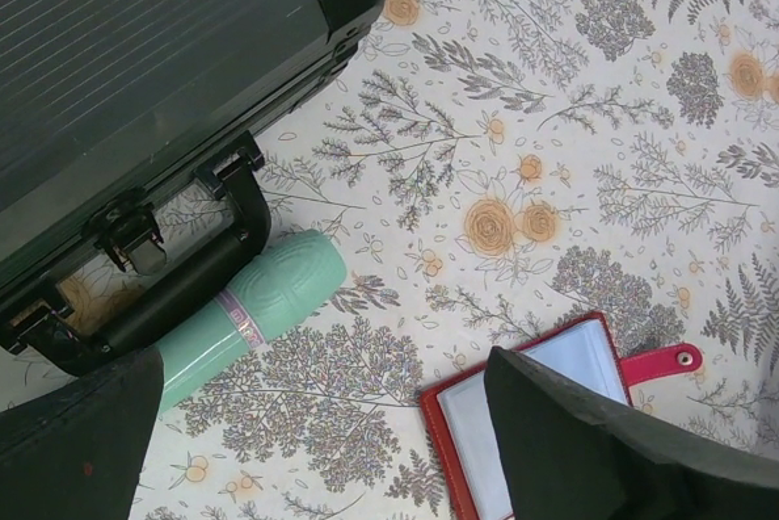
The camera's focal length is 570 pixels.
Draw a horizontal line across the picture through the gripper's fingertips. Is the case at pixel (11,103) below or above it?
above
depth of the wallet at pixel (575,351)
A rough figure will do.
39cm
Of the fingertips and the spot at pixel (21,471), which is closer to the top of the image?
the fingertips
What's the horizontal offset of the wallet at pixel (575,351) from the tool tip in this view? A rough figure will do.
17cm to the right
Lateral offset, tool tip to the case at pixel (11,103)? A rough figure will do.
12cm to the left
